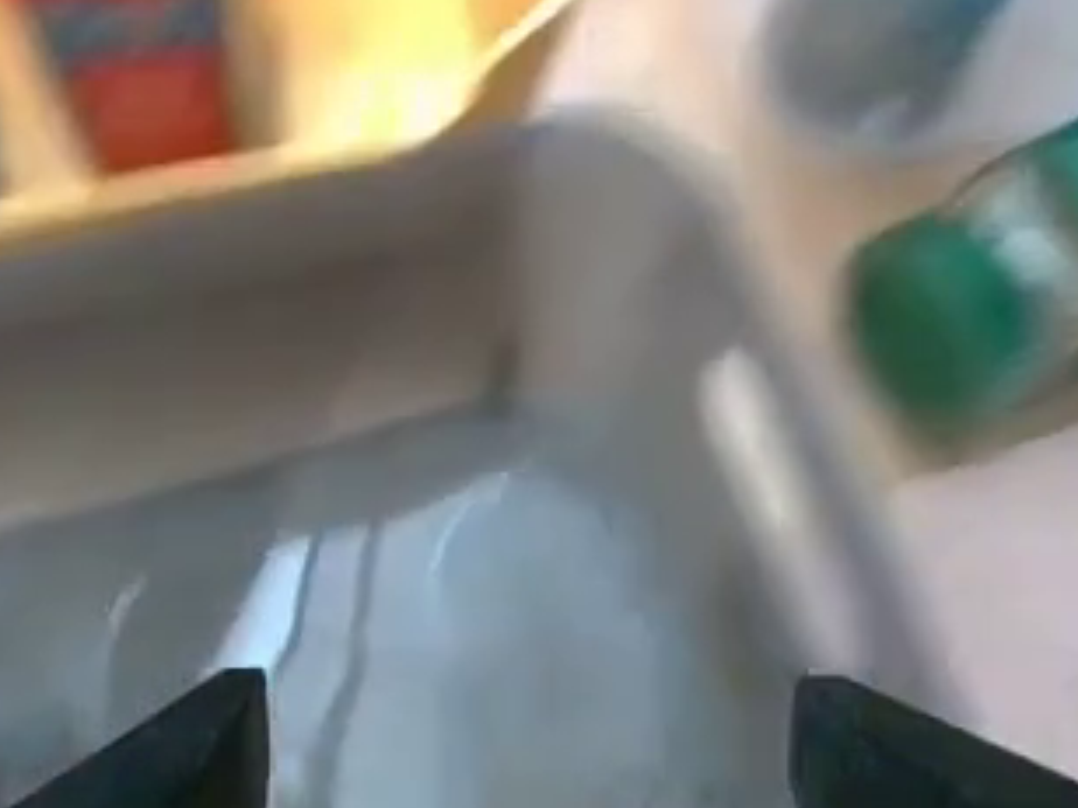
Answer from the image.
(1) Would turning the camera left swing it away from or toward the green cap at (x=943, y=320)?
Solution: away from
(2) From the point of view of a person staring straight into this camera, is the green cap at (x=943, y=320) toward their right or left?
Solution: left
